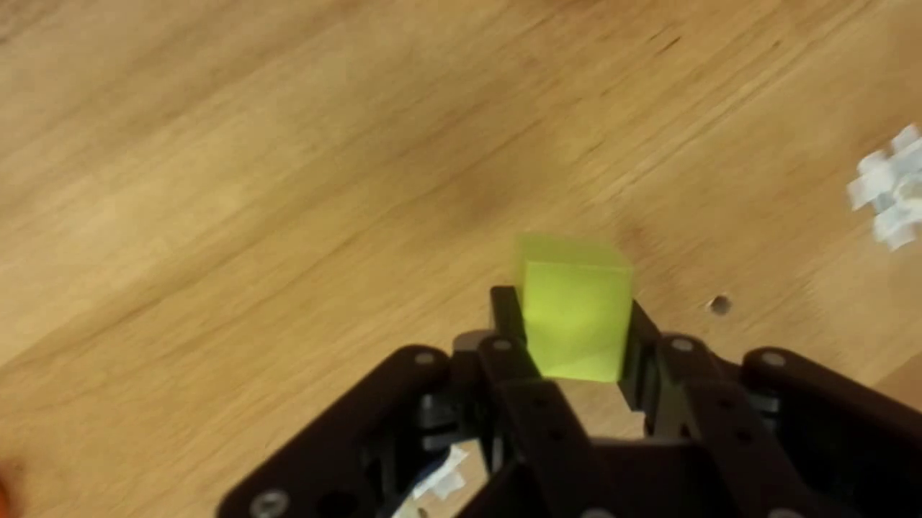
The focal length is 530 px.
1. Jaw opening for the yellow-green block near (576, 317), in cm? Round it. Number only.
3
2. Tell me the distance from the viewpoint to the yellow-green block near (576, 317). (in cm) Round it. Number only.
14
